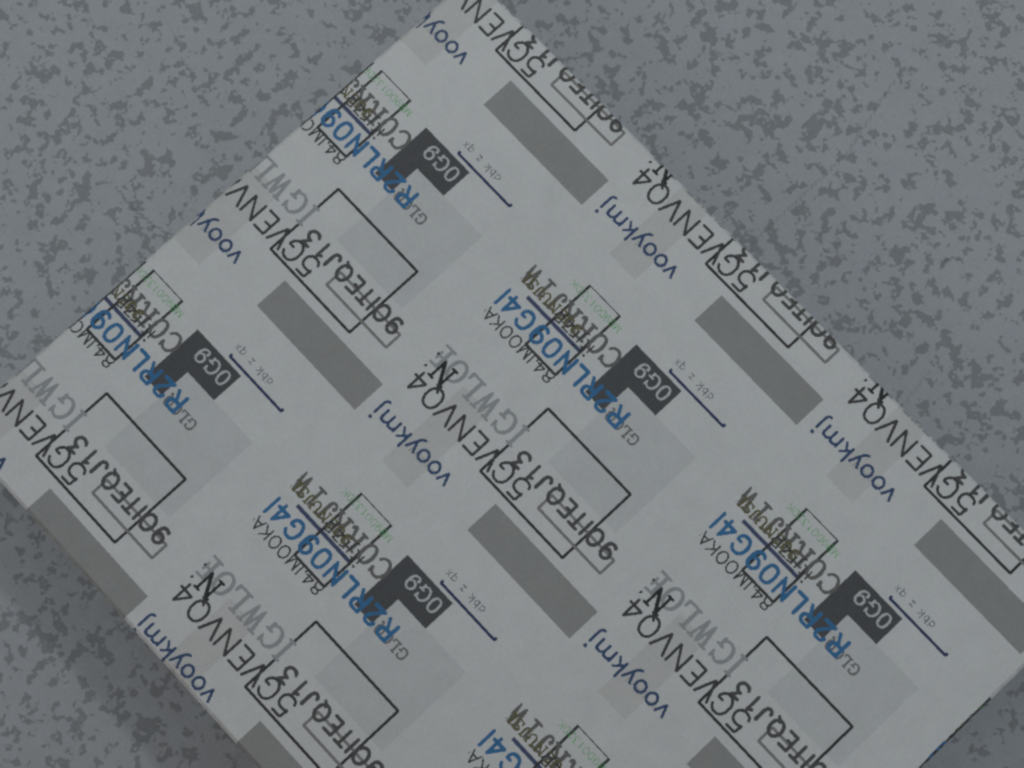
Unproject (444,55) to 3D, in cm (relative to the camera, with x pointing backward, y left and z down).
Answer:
(-56.5, 1.7, -8.2)

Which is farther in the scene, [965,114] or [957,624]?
[965,114]

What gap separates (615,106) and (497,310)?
0.076m

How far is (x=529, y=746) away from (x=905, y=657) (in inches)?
3.58

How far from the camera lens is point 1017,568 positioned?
0.539 m

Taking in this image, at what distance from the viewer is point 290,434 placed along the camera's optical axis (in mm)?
545

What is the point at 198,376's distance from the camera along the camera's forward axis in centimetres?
54.8

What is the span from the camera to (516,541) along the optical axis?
1.772ft

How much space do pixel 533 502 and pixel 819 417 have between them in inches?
2.83

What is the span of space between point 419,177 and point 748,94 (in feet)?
0.313

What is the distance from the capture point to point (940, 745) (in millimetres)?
531

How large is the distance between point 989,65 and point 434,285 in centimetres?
16.2

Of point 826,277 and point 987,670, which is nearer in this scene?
point 987,670

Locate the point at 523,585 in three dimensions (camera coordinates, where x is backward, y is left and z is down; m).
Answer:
(-0.538, -0.003, 0.048)

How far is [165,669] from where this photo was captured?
56.3 centimetres

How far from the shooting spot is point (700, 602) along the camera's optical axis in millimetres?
537

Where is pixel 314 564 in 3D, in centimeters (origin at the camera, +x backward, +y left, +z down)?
(-53.9, 4.7, 4.3)

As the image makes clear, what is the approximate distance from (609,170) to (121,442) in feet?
0.446

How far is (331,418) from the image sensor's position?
54.6 centimetres

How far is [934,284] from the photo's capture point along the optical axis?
1.918ft

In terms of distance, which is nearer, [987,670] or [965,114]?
[987,670]
